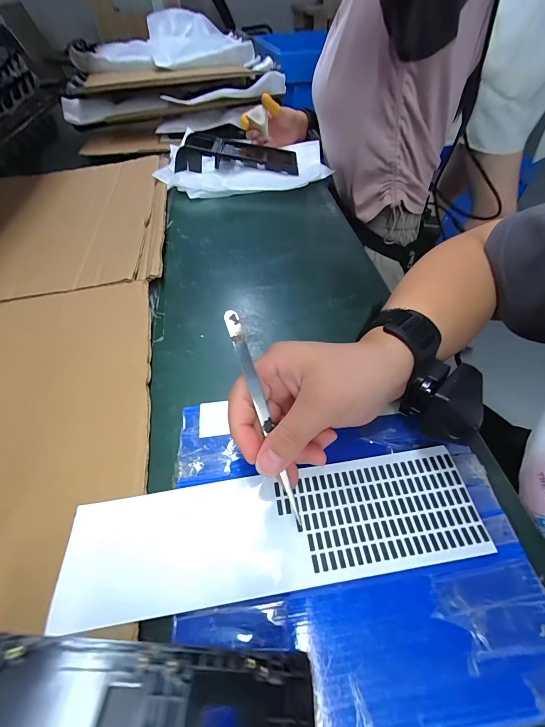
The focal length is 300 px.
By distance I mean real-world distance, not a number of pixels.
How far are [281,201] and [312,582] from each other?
1.634 feet

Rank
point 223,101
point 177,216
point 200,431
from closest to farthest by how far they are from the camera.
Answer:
1. point 200,431
2. point 177,216
3. point 223,101

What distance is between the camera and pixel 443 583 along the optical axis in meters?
0.169

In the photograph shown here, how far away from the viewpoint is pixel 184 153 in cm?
50.2

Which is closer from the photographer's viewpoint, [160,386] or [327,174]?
[160,386]

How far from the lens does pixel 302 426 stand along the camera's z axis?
16.6 centimetres

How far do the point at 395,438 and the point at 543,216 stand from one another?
198 millimetres

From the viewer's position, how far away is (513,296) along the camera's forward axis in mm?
244

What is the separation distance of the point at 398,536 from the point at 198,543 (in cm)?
12.2

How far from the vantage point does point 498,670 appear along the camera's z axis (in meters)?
0.149

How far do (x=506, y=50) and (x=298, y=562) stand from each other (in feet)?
2.944

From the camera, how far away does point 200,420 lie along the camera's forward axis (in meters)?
0.236

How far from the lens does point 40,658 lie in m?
0.097

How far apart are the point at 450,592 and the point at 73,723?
0.581ft

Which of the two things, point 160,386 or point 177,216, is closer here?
point 160,386

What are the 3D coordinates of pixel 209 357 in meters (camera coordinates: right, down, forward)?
(-0.060, -0.006, 0.286)

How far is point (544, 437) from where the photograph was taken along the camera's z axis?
223 millimetres

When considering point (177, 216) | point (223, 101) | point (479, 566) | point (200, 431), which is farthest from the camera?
point (223, 101)

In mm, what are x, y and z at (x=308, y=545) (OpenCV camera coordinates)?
(22, 109, 181)

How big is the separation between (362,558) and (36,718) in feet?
0.492

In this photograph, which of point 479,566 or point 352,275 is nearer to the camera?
point 479,566

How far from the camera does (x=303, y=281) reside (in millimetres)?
354

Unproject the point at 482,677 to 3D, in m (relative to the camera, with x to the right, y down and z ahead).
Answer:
(0.103, 0.154, 0.148)
